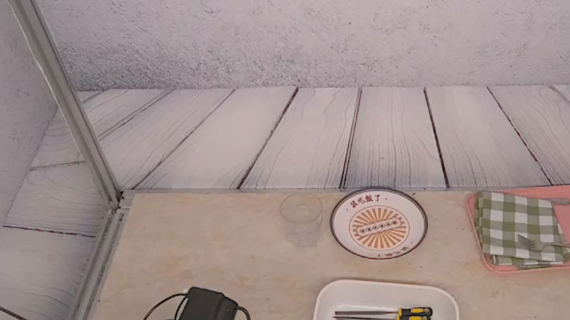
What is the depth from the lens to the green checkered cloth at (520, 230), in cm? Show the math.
True span ≈ 17.6 cm
Edges: (477, 230), (564, 230)
Apparent span = 564 - 477 = 87 px
Focal length ≈ 570 px
Distance = focal length · true span / apparent span = 570 · 17.6 / 87 = 115.3 cm
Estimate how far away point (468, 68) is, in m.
1.056
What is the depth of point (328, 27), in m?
0.993
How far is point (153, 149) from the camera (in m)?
1.190
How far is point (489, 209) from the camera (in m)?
1.172
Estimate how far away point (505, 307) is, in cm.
104.8
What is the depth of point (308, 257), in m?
1.126
